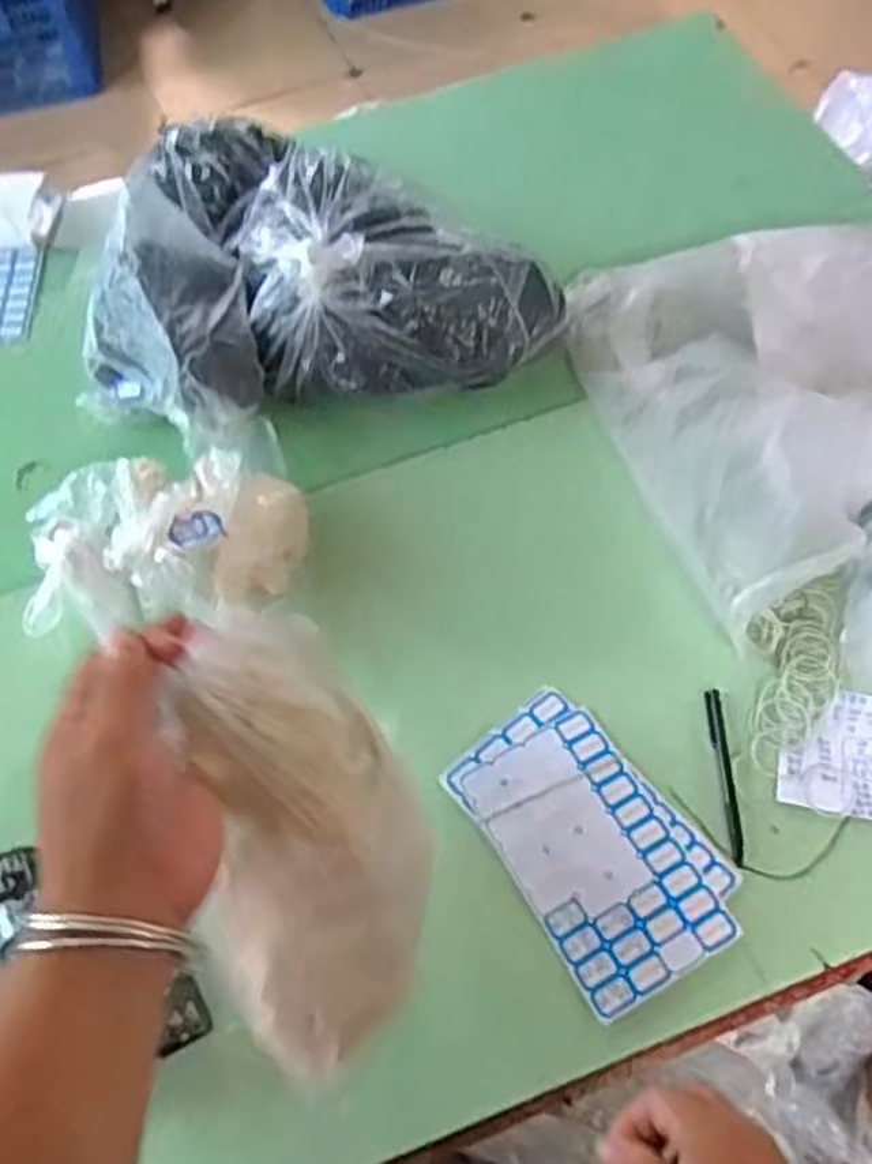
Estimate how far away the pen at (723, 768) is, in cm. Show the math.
Edge pixels: (710, 690), (740, 867)
Actual span parallel to the image plane ≈ 13.9 cm
Apparent span = √((740 - 710)² + (867 - 690)²) = 180 px
Focal length ≈ 930 px
Depth = focal length × actual span / apparent span = 930 × 13.9 / 180 = 71.8 cm
